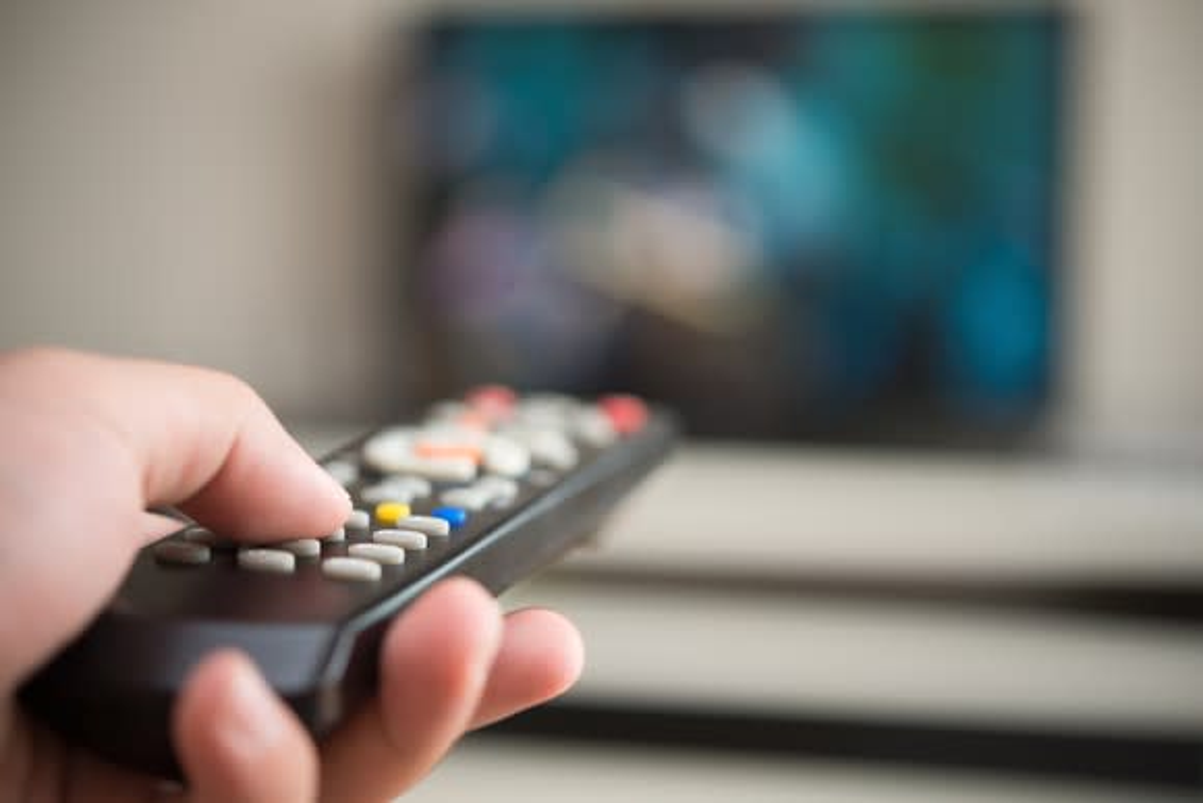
1. Report the depth value at the remote control at (353, 573). In mm, please. Just the number.
305
